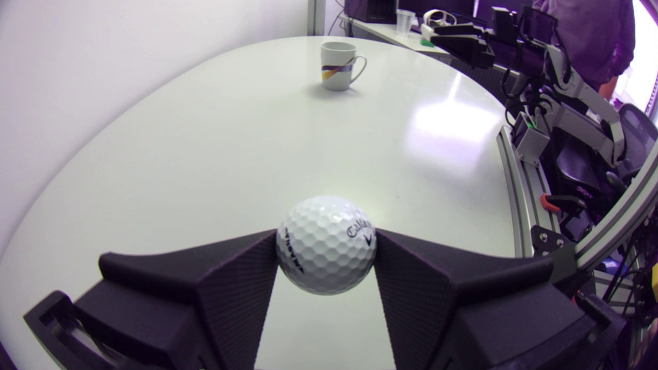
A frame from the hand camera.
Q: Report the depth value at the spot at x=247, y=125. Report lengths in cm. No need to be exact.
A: 42 centimeters
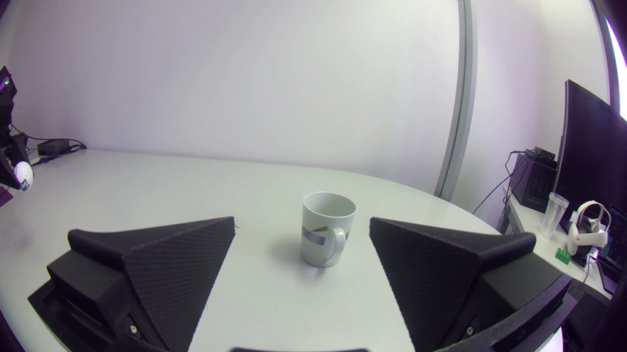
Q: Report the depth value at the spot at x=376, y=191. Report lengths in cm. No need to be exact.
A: 64 centimeters
